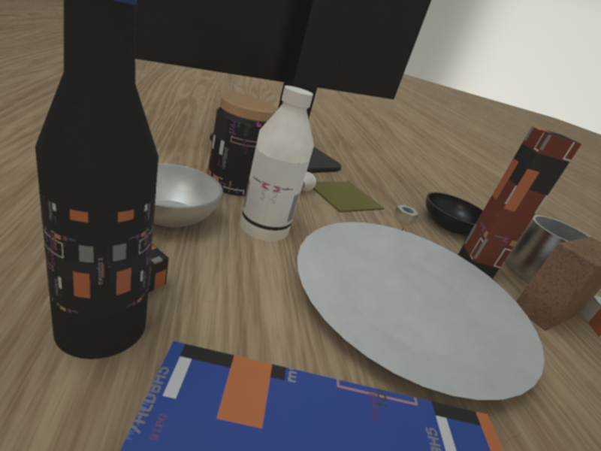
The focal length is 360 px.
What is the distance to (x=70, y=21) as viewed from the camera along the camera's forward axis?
0.524 feet

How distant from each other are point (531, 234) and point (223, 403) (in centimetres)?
47.3

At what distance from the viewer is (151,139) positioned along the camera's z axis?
203mm

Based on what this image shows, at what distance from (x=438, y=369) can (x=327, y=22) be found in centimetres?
52.2

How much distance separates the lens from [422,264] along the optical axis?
1.519 feet

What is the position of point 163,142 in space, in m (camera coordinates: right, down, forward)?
(-0.227, -0.138, 0.599)

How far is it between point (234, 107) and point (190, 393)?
13.07 inches

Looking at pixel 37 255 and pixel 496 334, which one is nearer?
pixel 37 255

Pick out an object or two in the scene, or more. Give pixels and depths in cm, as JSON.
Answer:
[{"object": "tile", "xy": [345, 196], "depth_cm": 59.7}, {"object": "plate", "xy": [421, 310], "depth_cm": 38.0}, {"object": "nut", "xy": [406, 214], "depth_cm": 56.8}, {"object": "jar", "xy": [237, 140], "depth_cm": 45.8}]

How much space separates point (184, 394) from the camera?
0.223m

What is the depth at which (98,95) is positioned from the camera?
0.172 metres

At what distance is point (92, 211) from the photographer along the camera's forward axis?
0.189m

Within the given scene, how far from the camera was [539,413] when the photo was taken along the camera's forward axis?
307 millimetres

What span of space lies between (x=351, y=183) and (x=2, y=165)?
19.93 inches

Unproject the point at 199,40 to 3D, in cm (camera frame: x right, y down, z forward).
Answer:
(-13.8, -25.3, 49.5)

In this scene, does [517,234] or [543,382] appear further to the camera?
[517,234]

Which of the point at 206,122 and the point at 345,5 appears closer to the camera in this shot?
the point at 345,5

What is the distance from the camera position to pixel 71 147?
17.4 centimetres
